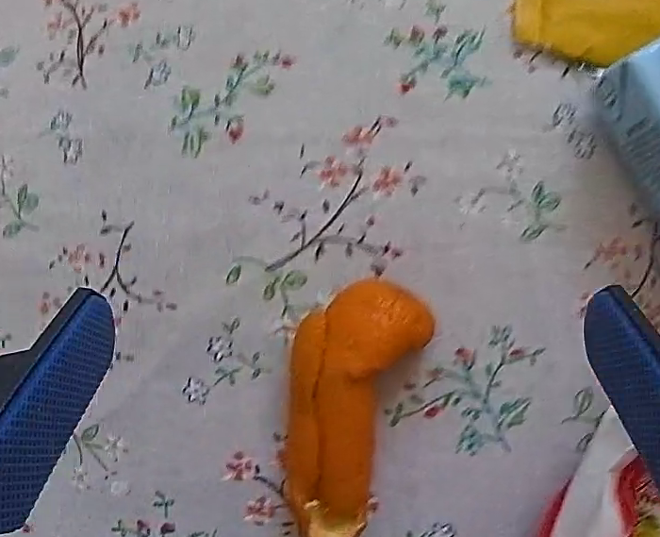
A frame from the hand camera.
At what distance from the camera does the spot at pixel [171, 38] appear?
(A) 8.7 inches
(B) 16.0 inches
(A)
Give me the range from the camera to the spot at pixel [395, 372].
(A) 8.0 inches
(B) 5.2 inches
(A)
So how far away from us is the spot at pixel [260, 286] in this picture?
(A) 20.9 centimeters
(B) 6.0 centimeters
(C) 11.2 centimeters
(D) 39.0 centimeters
(A)
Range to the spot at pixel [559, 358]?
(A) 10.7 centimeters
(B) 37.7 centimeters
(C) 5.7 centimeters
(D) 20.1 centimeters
(D)
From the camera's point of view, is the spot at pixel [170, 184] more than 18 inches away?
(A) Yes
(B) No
(B)
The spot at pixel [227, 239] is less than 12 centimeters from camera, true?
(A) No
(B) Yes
(A)
